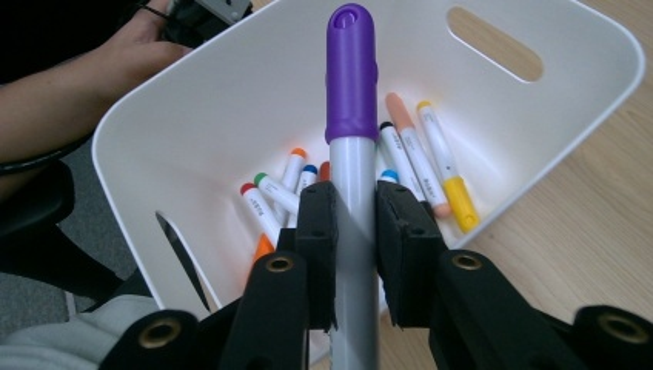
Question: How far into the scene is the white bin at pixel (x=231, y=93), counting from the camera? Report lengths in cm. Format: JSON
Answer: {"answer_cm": 24.1}

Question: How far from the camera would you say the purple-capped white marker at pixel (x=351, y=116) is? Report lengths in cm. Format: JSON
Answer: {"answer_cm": 9.8}

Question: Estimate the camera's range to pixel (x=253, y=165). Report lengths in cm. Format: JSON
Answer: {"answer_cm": 30.0}

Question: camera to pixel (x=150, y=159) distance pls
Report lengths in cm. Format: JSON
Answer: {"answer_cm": 21.6}

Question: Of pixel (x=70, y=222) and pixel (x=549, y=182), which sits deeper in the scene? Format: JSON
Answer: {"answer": "pixel (x=70, y=222)"}

